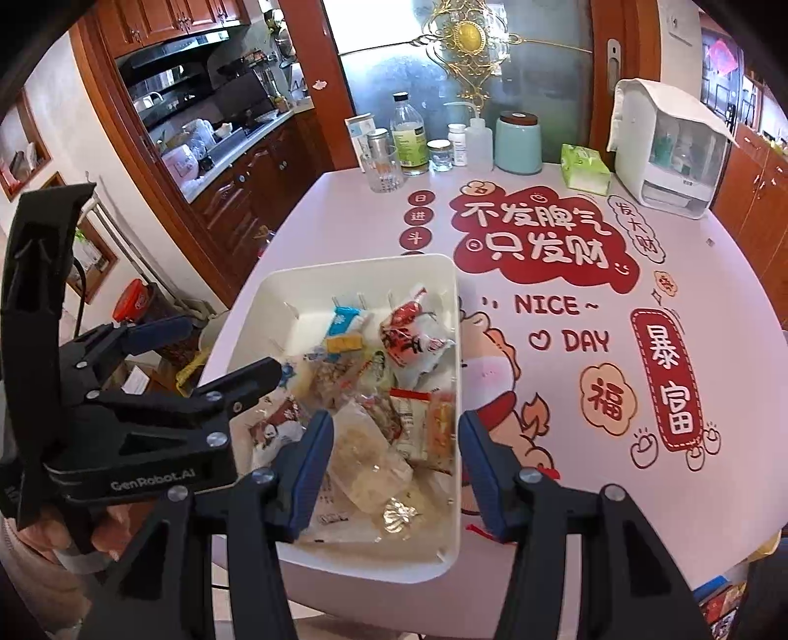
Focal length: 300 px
**Down or up in the picture: which way must the green packet at (584,170) go to end up at the small packet at (414,338)?
(a) down
(b) up**
a

**The green packet at (584,170) stays put; if you carried the small packet at (414,338) there, would you move it right or left across the image?
(a) right
(b) left**
a

**Is the small packet at (414,338) too wide for the jaws at an opening of 1 in?
(a) Yes
(b) No**
a

**which way does the small packet at (414,338) move in the image to get to the teal canister at (518,132), up or down?
(a) up
(b) down**
a

